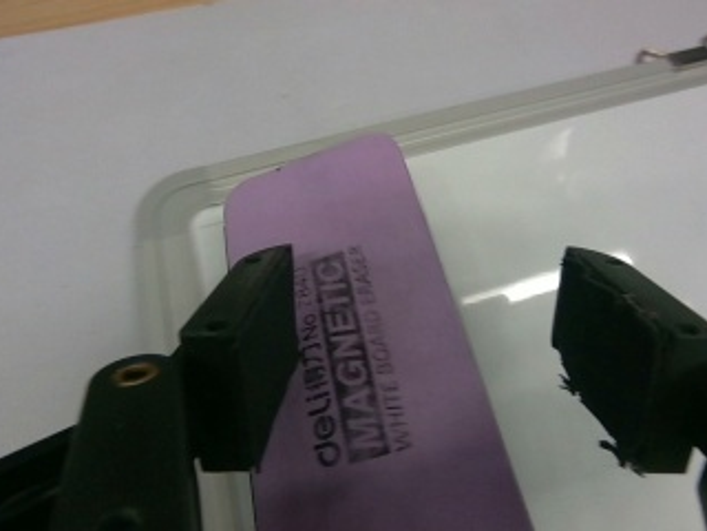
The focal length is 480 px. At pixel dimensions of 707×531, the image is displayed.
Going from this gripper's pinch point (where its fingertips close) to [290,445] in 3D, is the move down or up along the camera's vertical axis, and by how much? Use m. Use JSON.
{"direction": "down", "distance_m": 0.025}

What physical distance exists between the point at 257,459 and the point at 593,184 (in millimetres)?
140

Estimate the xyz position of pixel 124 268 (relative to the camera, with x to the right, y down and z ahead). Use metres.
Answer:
(-0.076, 0.001, 0.165)

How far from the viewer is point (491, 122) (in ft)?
0.569

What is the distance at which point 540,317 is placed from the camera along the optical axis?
0.137 m

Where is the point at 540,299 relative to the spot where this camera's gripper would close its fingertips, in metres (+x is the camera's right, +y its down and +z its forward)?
(0.039, 0.003, 0.027)

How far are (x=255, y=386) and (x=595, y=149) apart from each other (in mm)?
149

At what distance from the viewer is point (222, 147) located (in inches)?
7.43

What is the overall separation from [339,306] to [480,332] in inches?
2.18

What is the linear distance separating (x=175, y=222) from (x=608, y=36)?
0.656ft

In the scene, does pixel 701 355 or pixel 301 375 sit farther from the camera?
pixel 301 375

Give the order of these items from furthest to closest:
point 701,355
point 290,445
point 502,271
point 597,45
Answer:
point 597,45 → point 502,271 → point 290,445 → point 701,355

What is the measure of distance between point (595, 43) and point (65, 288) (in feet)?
0.764

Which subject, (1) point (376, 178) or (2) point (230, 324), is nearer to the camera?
(2) point (230, 324)

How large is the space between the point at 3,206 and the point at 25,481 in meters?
0.150

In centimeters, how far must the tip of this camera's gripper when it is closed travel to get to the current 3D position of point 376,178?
3.0

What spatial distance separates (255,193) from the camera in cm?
12.1

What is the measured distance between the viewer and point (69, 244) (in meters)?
0.171

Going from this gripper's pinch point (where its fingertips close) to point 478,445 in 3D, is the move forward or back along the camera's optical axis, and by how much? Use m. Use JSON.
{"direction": "back", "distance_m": 0.029}

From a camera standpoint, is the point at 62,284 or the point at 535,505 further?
the point at 62,284

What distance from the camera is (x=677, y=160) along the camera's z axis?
162 mm

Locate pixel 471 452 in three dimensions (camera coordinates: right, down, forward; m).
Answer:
(0.021, 0.033, 0.084)

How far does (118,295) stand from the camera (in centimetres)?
16.0

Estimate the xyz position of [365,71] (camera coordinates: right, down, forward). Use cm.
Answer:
(0.5, -8.3, 20.5)

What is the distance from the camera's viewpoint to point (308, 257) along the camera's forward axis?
4.15 inches

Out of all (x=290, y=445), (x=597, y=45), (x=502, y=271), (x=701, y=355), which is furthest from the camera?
(x=597, y=45)

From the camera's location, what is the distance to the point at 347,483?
8.4cm
